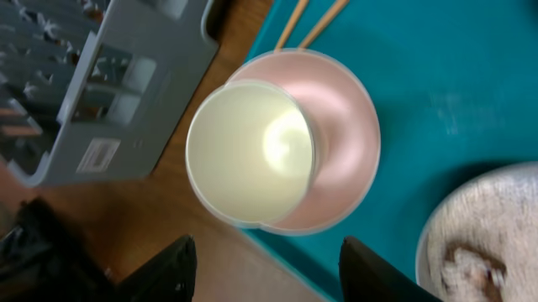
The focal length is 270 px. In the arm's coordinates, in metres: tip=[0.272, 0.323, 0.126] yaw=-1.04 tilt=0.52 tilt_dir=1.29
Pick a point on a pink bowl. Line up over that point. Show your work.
Pink bowl: at (328, 91)
Going straight down, the gripper lands at: (321, 192)
Offset right in the picture ≈ 0.005 m
Offset up in the picture ≈ 0.069 m
Picture right, in the arm's axes = (cos(yaw), sin(yaw)) = (cos(-1.04), sin(-1.04)) = (0.506, -0.862)
Picture up, in the arm's axes = (-sin(yaw), cos(yaw)) = (0.862, 0.506)
Move = offset right × picture right + offset up × picture up = 0.005 × (0.506, -0.862) + 0.069 × (0.862, 0.506) = (0.062, 0.031) m
Target = tip + move = (0.272, 0.323) + (0.062, 0.031) = (0.334, 0.354) m
Distance to move = √(0.062² + 0.031²) = 0.069 m
Lined up already (within 0.02 m)? 0.069 ≥ 0.02, so no
